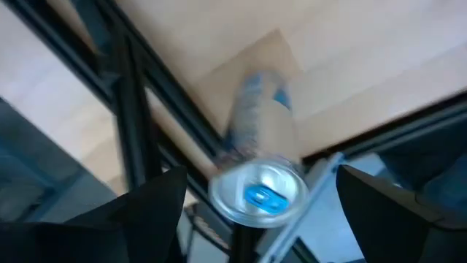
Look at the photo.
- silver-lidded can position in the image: (257, 191)
